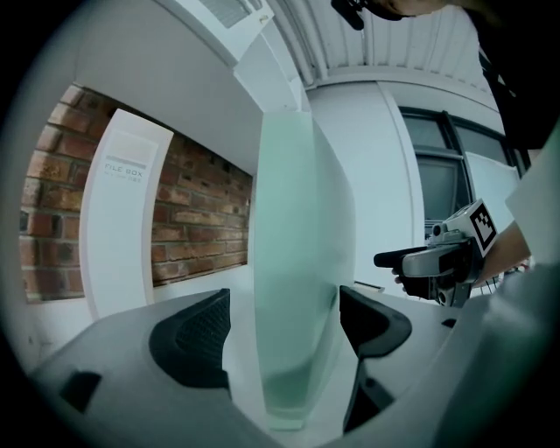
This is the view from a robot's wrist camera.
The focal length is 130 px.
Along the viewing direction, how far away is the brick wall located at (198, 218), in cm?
Approximately 42.5 cm.
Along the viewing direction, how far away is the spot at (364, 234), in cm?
Approximately 88.2 cm.
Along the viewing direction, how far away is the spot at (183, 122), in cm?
Approximately 24.1 cm.
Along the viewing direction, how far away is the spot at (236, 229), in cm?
Approximately 61.3 cm.
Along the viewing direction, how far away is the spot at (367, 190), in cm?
Approximately 89.7 cm.
